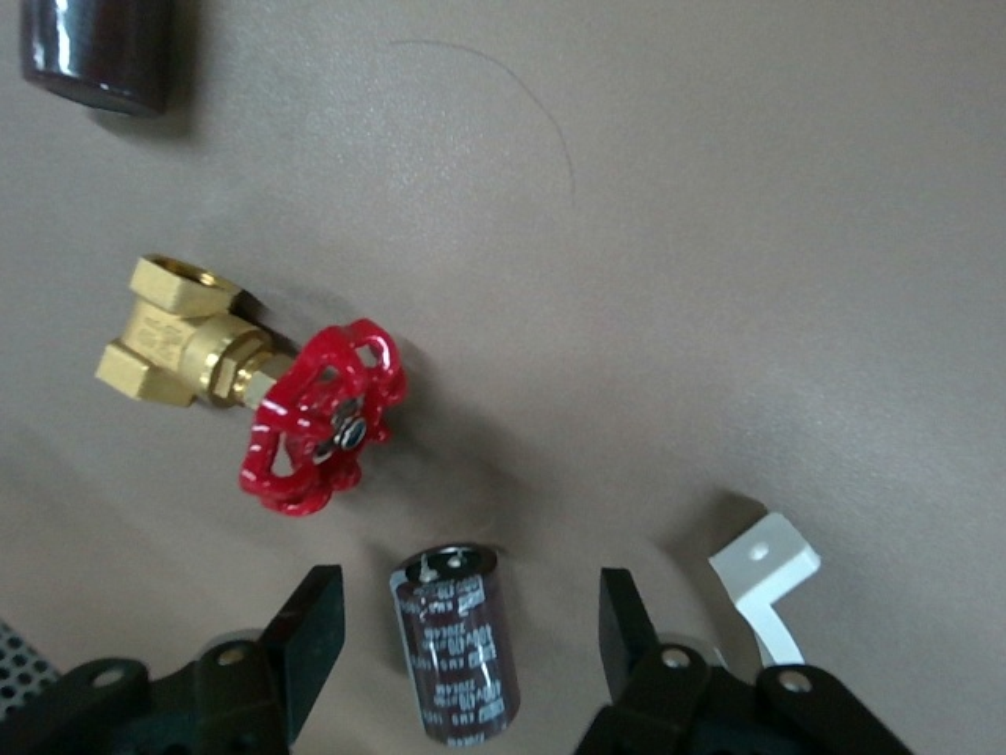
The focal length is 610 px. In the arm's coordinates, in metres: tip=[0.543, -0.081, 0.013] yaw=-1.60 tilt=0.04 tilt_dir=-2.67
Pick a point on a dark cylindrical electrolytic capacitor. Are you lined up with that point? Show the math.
Dark cylindrical electrolytic capacitor: pixel (458, 642)
Going straight down, the gripper lands at: (469, 614)
Offset right in the image ~ -0.003 m
Offset up in the image ~ -0.003 m
Image right, in the arm's axes = (cos(yaw), sin(yaw)) = (cos(-1.60), sin(-1.60)) = (-0.029, -1.000)
Image up, in the arm's axes = (-sin(yaw), cos(yaw)) = (1.000, -0.029)
Move = offset right * image right + offset up * image up = -0.003 * (-0.029, -1.000) + (-0.003) * (1.000, -0.029) = (-0.003, 0.003) m
New position = tip + move = (0.543, -0.081) + (-0.003, 0.003) = (0.540, -0.078) m
Length of the move = sqrt((-0.003)**2 + 0.003**2) = 0.004 m
Lined up (within 0.02 m)? 0.004 < 0.02, so yes
